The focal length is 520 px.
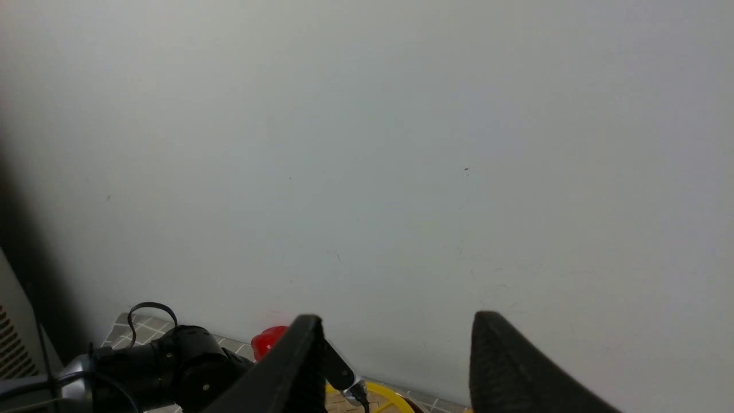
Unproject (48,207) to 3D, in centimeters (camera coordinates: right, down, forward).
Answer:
(-68.6, -1.8, 108.8)

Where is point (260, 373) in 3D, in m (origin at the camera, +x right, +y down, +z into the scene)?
(-0.020, 0.027, 0.089)

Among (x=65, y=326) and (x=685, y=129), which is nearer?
(x=685, y=129)

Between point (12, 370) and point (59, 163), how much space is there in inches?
17.30

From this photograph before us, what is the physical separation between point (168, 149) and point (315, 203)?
272 mm

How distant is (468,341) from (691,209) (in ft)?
1.119

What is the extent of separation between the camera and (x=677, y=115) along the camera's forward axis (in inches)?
19.07

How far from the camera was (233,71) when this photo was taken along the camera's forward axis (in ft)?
2.277

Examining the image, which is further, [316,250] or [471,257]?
[316,250]

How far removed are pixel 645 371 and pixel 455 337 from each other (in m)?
0.241

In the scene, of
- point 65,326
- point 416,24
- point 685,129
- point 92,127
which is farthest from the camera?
point 65,326

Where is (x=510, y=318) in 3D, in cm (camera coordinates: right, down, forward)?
(17.4, 13.5, 68.6)

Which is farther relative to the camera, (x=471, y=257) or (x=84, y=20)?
(x=84, y=20)

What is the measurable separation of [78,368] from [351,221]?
15.20 inches

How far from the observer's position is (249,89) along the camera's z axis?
2.287 feet

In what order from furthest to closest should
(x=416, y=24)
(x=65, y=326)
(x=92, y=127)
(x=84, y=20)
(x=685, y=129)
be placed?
1. (x=65, y=326)
2. (x=92, y=127)
3. (x=84, y=20)
4. (x=416, y=24)
5. (x=685, y=129)

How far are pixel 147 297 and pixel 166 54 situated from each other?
0.562 m

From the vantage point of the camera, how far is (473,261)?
66.8cm

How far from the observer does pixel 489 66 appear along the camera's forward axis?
539 mm

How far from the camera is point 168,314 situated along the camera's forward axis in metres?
1.083

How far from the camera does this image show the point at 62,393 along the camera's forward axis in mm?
409

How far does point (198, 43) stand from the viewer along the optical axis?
69.8 centimetres

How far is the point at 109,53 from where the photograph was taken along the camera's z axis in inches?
30.85
